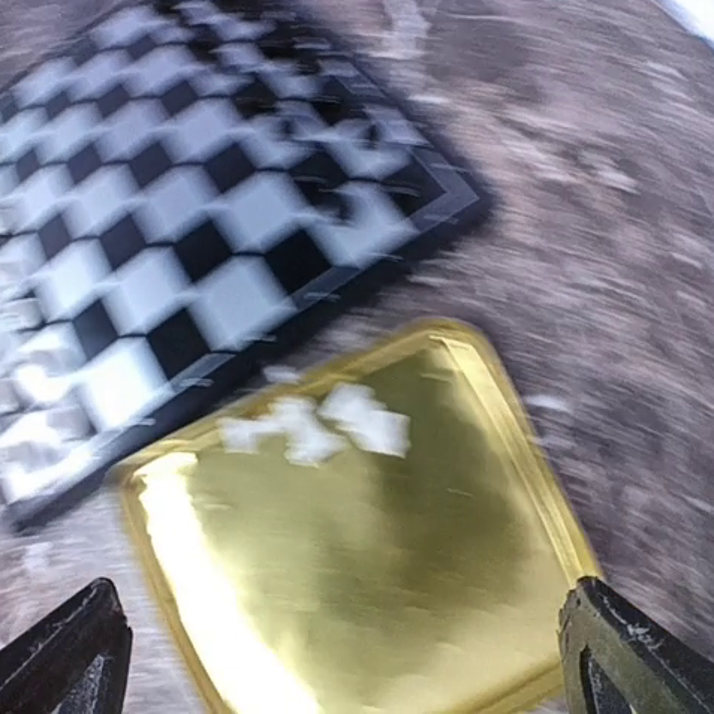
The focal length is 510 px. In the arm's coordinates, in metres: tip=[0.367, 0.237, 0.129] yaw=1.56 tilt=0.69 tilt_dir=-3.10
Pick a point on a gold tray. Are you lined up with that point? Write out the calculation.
Gold tray: at (361, 583)
Where the gripper would land if it went straight down: (358, 545)
Offset right in the picture: about 0.001 m
Offset up in the picture: about -0.016 m
Picture right, in the arm's axes = (cos(yaw), sin(yaw)) = (cos(1.56), sin(1.56)) = (0.011, 1.000)
Picture up, in the arm's axes = (-sin(yaw), cos(yaw)) = (-1.000, 0.011)
Move = offset right * picture right + offset up * picture up = 0.001 * (0.011, 1.000) + (-0.016) * (-1.000, 0.011) = (0.016, 0.001) m
Goal = tip + move = (0.367, 0.237) + (0.016, 0.001) = (0.383, 0.238) m
Length of the move = sqrt(0.016^2 + 0.001^2) = 0.016 m
Lined up (within 0.02 m)? 0.016 < 0.02, so yes
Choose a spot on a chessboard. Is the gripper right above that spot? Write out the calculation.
Chessboard: at (174, 198)
Where the gripper would land if it went straight down: (358, 545)
Offset right in the picture: about -0.087 m
Offset up in the picture: about 0.158 m
Picture right, in the arm's axes = (cos(yaw), sin(yaw)) = (cos(1.56), sin(1.56)) = (0.011, 1.000)
Picture up, in the arm's axes = (-sin(yaw), cos(yaw)) = (-1.000, 0.011)
Move = offset right * picture right + offset up * picture up = -0.087 * (0.011, 1.000) + 0.158 * (-1.000, 0.011) = (-0.159, -0.085) m
Goal = tip + move = (0.367, 0.237) + (-0.159, -0.085) = (0.208, 0.152) m
Length of the move = sqrt((-0.159)^2 + (-0.085)^2) = 0.180 m
Lined up (within 0.02 m)? 0.180 >= 0.02, so no
